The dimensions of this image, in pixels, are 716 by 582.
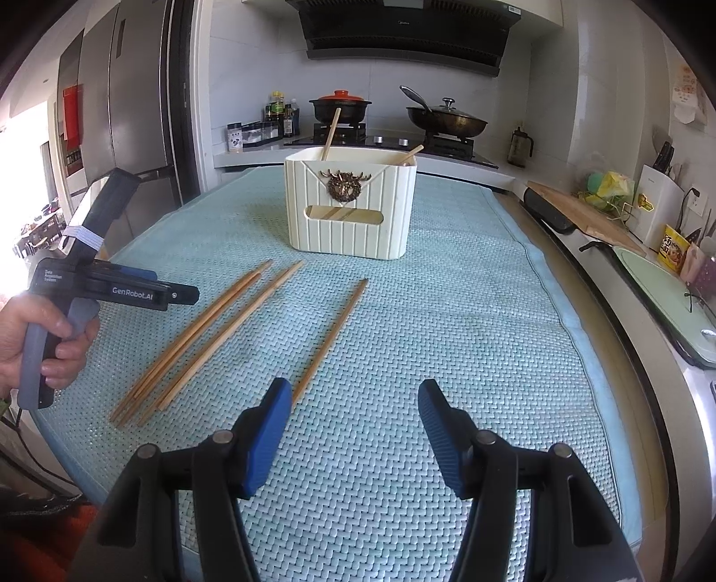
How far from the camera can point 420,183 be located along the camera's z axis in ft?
2.176

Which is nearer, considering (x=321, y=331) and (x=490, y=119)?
(x=321, y=331)

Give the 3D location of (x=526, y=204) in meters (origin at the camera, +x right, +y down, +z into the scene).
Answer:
(0.453, -0.275, 0.578)

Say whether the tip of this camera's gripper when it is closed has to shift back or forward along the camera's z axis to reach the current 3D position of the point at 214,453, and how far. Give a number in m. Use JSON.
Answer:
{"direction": "back", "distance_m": 0.064}

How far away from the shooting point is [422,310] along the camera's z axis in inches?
11.13

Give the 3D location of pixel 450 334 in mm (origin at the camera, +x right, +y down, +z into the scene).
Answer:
(94, 24, 255)

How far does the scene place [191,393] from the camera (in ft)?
0.619

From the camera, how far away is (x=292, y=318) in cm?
25.9

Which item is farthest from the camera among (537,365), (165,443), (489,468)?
(537,365)

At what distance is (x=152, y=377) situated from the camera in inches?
7.55

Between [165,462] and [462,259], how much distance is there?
39.6cm

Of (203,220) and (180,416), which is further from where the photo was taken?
(203,220)

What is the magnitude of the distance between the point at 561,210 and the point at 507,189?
12.40 inches

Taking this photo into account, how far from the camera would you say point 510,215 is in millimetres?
555

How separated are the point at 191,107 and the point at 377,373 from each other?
1.008 metres

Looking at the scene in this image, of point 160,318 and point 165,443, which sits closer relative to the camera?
point 165,443

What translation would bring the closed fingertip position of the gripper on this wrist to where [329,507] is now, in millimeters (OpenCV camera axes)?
(-16, 85, 8)

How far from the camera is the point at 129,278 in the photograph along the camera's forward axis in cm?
16.0

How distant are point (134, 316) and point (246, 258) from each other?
17.3 centimetres

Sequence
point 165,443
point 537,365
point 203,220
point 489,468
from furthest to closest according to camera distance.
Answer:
point 203,220 → point 537,365 → point 165,443 → point 489,468

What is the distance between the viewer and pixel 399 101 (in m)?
1.030

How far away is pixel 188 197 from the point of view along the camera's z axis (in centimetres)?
84.9

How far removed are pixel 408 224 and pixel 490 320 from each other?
0.155 m

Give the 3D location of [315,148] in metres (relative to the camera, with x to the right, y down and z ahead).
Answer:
(-0.058, -0.248, 0.368)

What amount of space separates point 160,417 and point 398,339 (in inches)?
8.64

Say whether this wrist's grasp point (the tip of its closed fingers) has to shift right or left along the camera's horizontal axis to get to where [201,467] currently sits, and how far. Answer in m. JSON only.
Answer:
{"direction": "left", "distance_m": 0.044}

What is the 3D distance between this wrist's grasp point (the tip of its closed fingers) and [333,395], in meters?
0.080
